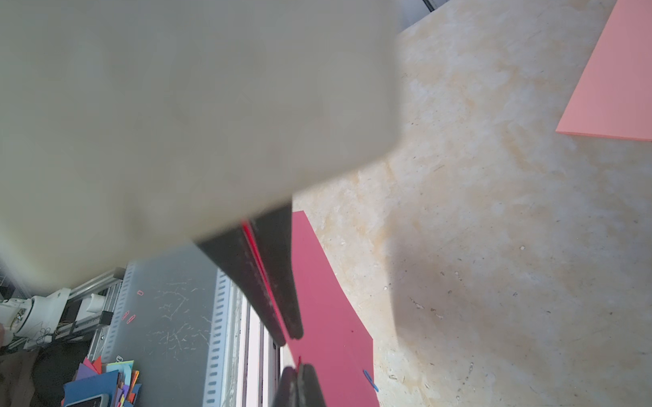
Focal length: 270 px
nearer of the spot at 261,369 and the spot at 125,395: the spot at 261,369
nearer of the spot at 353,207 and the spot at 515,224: the spot at 515,224
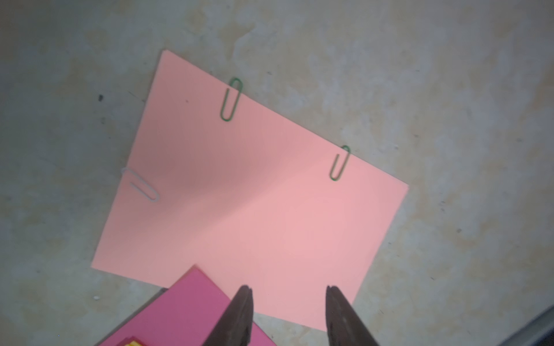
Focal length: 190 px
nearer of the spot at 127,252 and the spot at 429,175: the spot at 127,252
